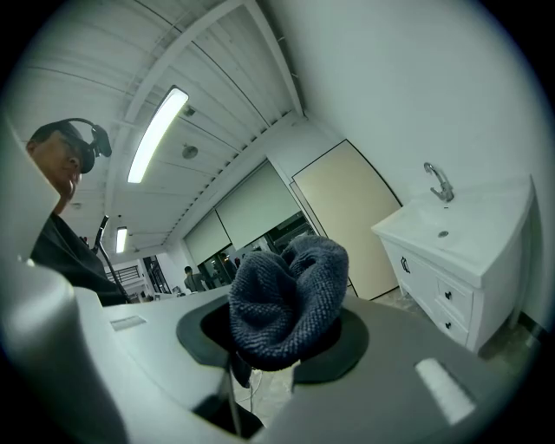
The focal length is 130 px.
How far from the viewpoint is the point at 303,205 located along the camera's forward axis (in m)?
2.040

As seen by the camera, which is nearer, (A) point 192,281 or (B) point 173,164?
(B) point 173,164

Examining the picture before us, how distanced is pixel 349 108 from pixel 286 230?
7.000 ft

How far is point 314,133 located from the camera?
6.380 ft

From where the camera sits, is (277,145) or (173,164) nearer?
(173,164)

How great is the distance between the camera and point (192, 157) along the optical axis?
1446mm

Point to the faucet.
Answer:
(444, 182)

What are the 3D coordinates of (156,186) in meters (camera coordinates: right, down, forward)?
(-2.133, -0.593, 1.836)

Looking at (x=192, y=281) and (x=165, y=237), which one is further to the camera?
(x=165, y=237)

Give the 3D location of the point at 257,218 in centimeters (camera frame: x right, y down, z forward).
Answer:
(-37.7, -1.9, 267.9)

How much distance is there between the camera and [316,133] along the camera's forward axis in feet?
6.338

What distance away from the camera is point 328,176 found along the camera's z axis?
156.2cm

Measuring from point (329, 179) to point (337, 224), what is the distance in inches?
22.34

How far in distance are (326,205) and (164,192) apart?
290.4 centimetres

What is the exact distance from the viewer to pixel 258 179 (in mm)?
2586

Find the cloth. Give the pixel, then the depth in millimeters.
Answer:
(286, 299), 72 millimeters

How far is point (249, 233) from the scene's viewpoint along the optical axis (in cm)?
278.6

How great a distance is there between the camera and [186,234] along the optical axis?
3.570m

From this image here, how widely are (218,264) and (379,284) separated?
3677 mm
